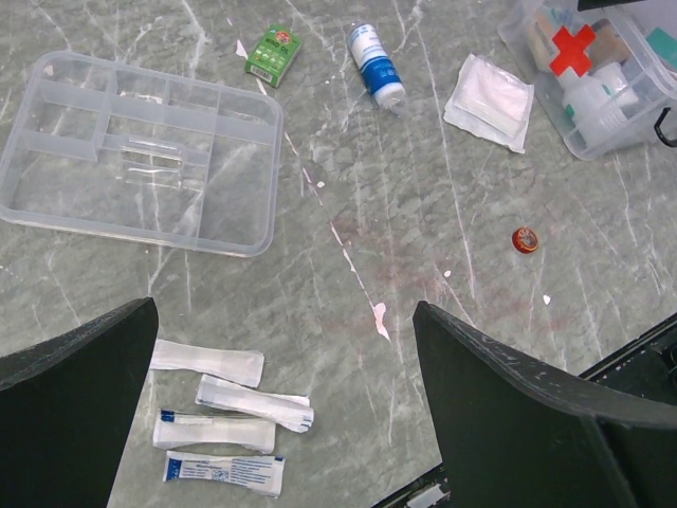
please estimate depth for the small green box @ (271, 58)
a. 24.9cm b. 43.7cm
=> b
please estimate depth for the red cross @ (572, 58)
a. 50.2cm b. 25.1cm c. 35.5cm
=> a
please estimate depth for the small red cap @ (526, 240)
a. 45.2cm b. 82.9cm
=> a
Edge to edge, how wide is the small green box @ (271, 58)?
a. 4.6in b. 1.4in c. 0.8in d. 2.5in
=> b
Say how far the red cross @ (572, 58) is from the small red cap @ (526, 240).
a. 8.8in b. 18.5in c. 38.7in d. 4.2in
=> a
